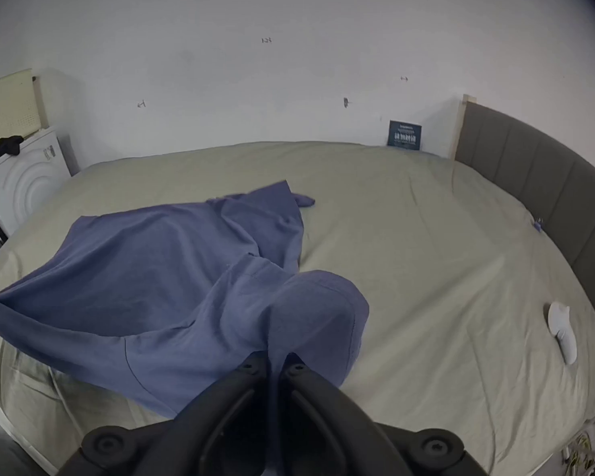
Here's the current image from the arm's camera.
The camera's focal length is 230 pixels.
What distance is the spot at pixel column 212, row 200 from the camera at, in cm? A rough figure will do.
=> 47 centimetres
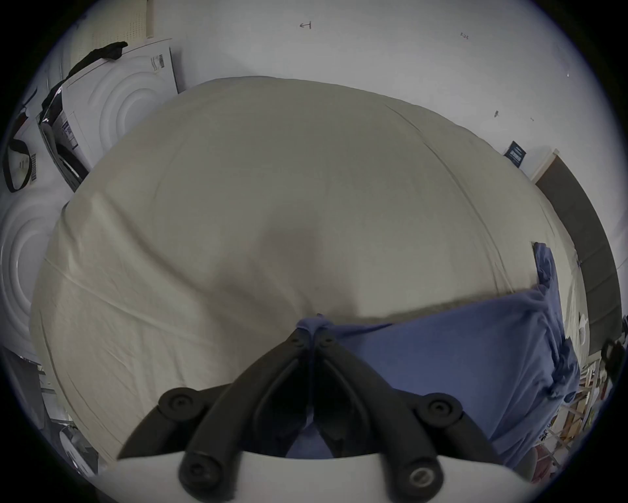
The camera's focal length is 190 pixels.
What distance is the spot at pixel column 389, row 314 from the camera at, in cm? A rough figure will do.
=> 13 centimetres
